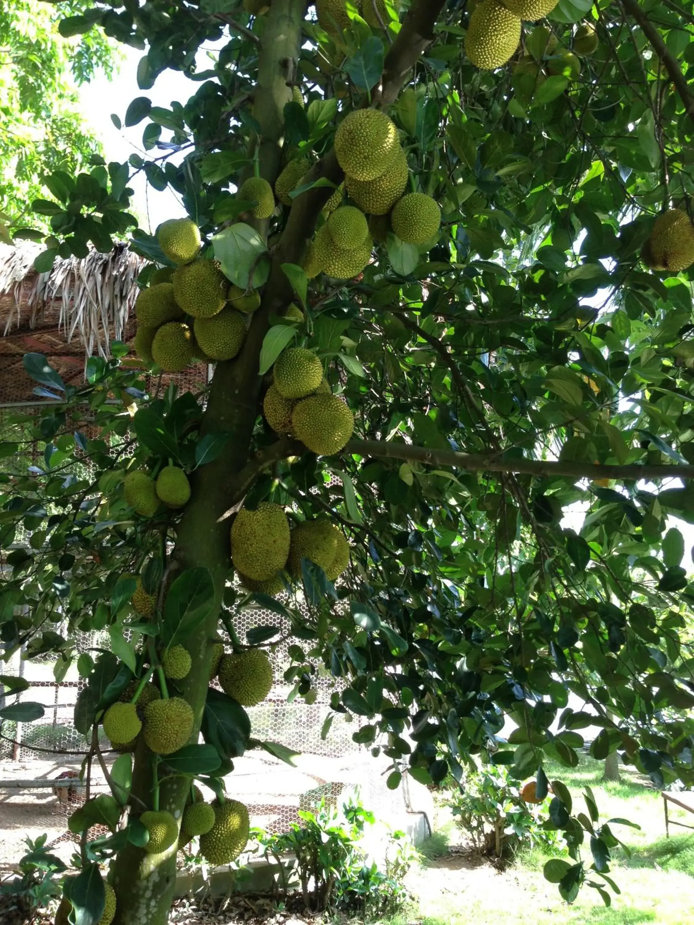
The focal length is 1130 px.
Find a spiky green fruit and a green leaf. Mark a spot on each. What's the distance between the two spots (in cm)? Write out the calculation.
Spiky green fruit: pixel (366, 143), depth: about 238.9 cm
Green leaf: pixel (187, 605), depth: about 242.9 cm
Gap across the image: about 105.3 cm
Depth gap = 242.9 - 238.9 = 4.0 cm
Straight-line distance = sqrt(gap across the image^2 + depth gap^2) = sqrt(105.3^2 + 4.0^2) = 105.4 cm
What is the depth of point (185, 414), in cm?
287.2
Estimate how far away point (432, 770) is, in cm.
314.3
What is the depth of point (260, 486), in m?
2.768
